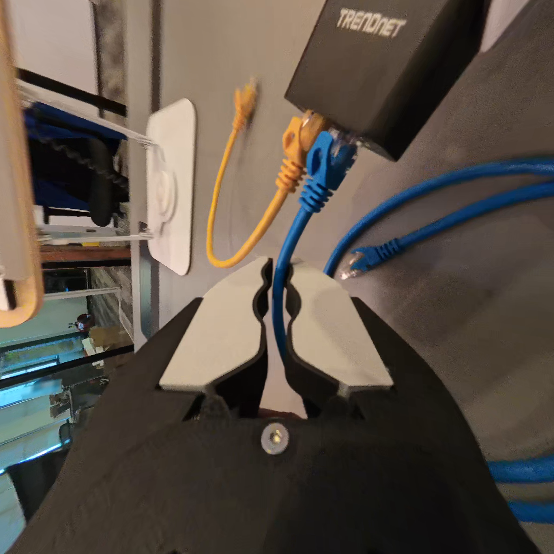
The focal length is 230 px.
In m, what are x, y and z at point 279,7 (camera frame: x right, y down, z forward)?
(0.002, -0.207, 0.178)

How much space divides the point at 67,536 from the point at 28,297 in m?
0.317

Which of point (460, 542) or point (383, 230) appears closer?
point (460, 542)

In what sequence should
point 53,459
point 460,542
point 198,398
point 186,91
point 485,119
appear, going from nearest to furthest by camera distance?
point 460,542, point 198,398, point 485,119, point 186,91, point 53,459

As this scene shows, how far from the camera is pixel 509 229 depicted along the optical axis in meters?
0.102

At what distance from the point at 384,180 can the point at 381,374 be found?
0.115 m

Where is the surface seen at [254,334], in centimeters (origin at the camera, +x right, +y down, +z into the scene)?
(-0.8, 1.9, 7.8)

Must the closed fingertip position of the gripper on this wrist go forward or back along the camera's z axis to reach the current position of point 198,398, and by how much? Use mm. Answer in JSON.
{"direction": "back", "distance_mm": 82}

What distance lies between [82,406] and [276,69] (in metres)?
6.254

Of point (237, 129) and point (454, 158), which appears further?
point (237, 129)

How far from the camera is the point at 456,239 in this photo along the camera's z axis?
115mm

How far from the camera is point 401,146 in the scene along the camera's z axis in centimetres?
7.3

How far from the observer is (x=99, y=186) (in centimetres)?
145.1

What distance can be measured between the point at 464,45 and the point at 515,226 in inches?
3.07

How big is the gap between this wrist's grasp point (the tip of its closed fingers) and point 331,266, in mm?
41

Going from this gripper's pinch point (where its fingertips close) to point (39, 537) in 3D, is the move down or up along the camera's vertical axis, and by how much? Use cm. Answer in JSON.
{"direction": "down", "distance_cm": 5.5}

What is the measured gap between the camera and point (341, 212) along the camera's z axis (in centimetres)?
15.7

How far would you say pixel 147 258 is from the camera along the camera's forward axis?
1.501 ft

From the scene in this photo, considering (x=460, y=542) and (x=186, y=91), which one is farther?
(x=186, y=91)

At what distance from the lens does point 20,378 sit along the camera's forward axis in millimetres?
1282

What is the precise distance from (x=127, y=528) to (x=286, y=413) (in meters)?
0.193

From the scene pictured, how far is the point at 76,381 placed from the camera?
14.044 feet

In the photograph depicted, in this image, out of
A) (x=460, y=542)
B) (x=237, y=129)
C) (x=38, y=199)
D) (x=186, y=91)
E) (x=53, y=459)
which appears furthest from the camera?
(x=38, y=199)

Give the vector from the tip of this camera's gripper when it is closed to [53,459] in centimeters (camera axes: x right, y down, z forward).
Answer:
(-78.7, 65.2, 67.5)

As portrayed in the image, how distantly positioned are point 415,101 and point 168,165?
0.345 meters

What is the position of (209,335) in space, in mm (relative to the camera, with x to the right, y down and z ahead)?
(-23, 20, 78)

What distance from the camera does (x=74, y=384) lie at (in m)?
4.282
